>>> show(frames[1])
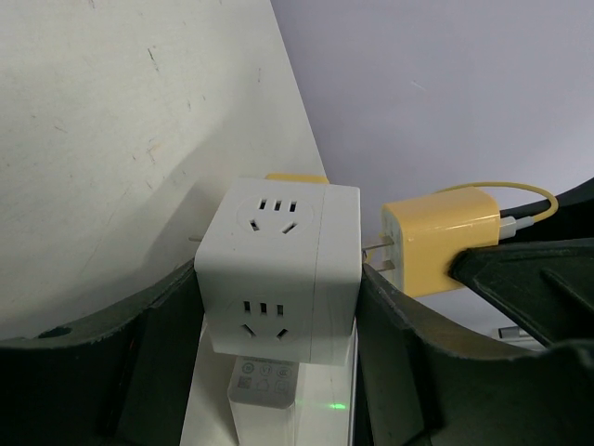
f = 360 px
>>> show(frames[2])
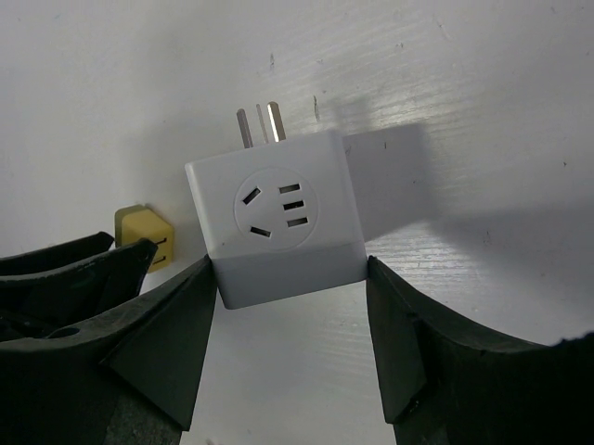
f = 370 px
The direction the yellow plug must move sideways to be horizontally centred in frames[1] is left.
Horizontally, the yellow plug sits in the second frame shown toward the left.
